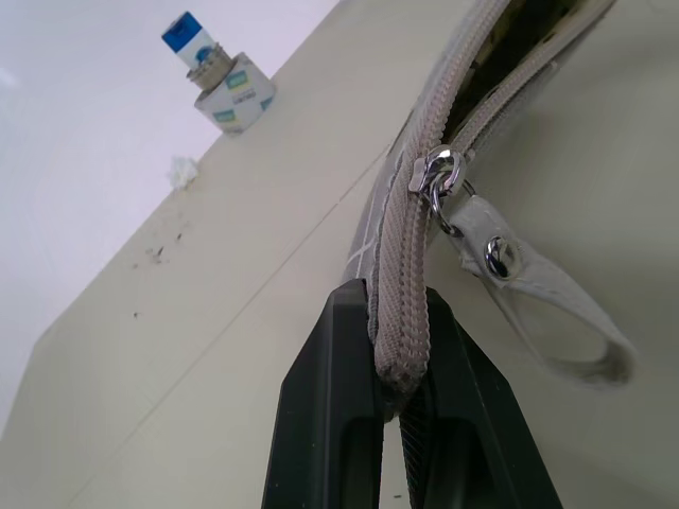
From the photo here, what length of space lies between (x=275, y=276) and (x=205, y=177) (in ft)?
0.97

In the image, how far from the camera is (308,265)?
28.1 cm

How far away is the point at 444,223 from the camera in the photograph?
0.251 feet

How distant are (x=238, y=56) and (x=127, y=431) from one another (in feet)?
1.44

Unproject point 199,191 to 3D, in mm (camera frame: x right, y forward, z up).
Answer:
(-174, 522, 82)

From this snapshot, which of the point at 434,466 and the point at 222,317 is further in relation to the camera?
the point at 222,317

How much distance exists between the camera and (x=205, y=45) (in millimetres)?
485

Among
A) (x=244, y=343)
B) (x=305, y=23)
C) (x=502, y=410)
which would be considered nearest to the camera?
(x=502, y=410)

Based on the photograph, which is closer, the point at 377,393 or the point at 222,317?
the point at 377,393

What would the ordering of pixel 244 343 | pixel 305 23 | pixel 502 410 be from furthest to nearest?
pixel 305 23, pixel 244 343, pixel 502 410

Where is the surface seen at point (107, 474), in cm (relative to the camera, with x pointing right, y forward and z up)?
(-16.5, 29.4, -15.5)

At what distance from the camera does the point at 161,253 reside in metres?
0.49

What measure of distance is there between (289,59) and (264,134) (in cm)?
17.4

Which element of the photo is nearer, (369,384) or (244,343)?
(369,384)

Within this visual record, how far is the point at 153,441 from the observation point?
0.28 meters

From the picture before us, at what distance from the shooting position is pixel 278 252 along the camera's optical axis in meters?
0.31

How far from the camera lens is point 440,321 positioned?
0.07 m

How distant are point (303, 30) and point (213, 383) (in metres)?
0.53

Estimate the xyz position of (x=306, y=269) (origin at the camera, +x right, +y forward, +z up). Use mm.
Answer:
(-22, 280, -9)

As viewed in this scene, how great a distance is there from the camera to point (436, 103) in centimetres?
8.1

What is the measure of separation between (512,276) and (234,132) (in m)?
0.52

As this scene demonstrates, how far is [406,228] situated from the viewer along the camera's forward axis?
73mm

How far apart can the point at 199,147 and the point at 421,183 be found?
616mm
